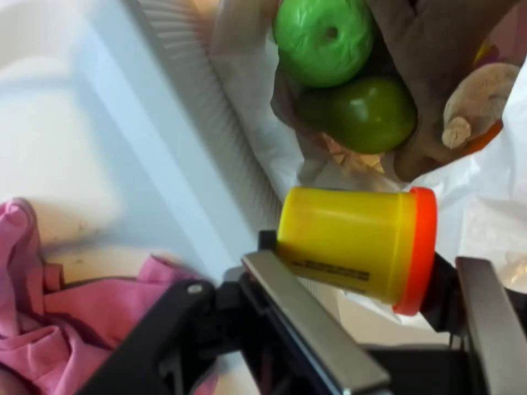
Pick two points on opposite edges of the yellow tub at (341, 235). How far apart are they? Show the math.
True span ≈ 5.2 cm
Edges: (277, 242), (434, 253)
Apparent span = √((434 - 277)² + (253 - 242)²) = 157 px
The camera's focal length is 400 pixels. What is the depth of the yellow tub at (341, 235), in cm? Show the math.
Distance from the camera = focal length × true span / apparent span = 400 × 5.2 / 157 = 13.2 cm
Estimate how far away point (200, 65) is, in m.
0.266
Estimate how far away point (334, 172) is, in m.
0.312
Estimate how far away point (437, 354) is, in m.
0.092
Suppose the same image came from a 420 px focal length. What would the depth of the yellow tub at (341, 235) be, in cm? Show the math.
Distance from the camera = focal length × true span / apparent span = 420 × 5.2 / 157 = 13.9 cm
